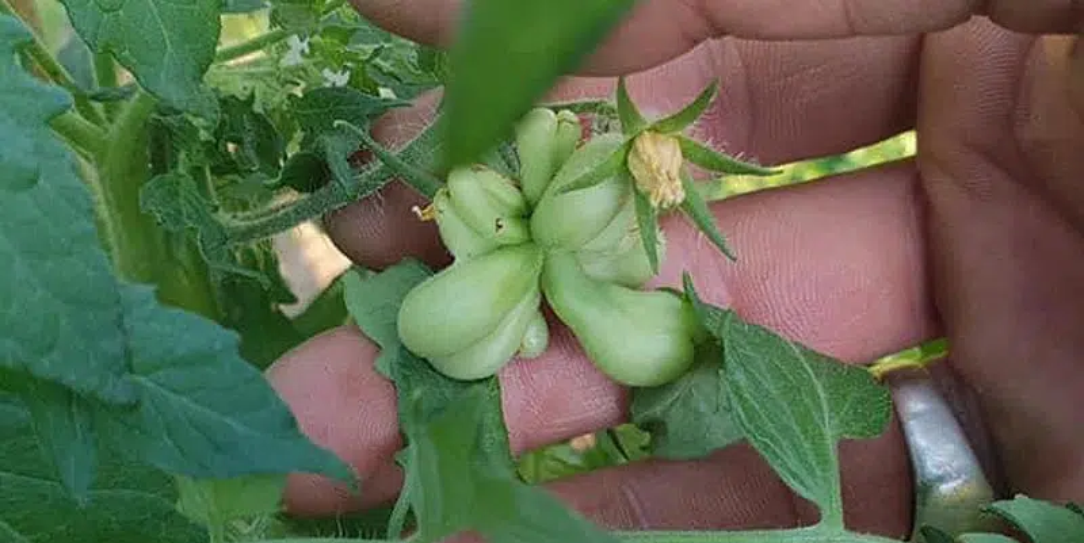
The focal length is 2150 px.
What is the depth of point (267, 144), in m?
0.300
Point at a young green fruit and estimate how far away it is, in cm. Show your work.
Pixel: (622, 324)
Endpoints: (542, 275), (690, 366)
Apparent span = √((690 - 542)² + (366 - 275)²) = 174 px
Actual span ≈ 2.3 cm
Depth = focal length · actual span / apparent span = 2150 · 2.3 / 174 = 28.4 cm
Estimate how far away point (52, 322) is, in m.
0.205
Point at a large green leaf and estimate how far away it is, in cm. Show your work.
Pixel: (794, 405)
Endpoints: (686, 275), (840, 527)
Apparent span = √((840 - 686)² + (527 - 275)²) = 295 px
Actual span ≈ 3.7 cm
Depth = focal length · actual span / apparent span = 2150 · 3.7 / 295 = 27.0 cm
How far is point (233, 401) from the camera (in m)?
0.209
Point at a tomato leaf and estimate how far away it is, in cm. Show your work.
Pixel: (202, 402)
Endpoints: (126, 335), (351, 478)
Apparent span = √((351 - 126)² + (478 - 335)²) = 267 px
Actual span ≈ 2.6 cm
Depth = focal length · actual span / apparent span = 2150 · 2.6 / 267 = 20.9 cm
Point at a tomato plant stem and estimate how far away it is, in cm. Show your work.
Pixel: (137, 225)
Endpoints: (113, 127), (180, 306)
Apparent span = √((180 - 113)² + (306 - 127)²) = 191 px
Actual span ≈ 2.8 cm
Depth = focal length · actual span / apparent span = 2150 · 2.8 / 191 = 31.5 cm
